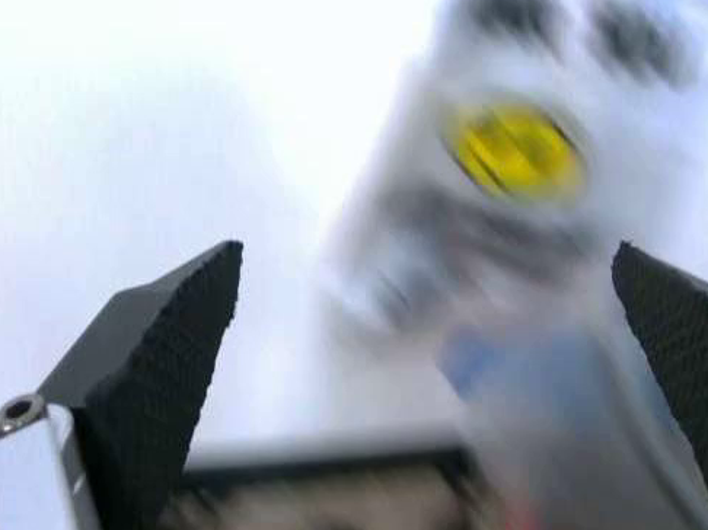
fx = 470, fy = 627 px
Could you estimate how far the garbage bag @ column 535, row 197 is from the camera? 0.41 m, roughly.
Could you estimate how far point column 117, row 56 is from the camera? 0.34 m, roughly.
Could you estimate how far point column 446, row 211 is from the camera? 0.42 m, roughly.
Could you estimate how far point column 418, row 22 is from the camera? 0.35 m, roughly.
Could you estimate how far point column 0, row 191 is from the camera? 0.36 m, roughly.
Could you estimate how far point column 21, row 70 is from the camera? 0.33 m, roughly.
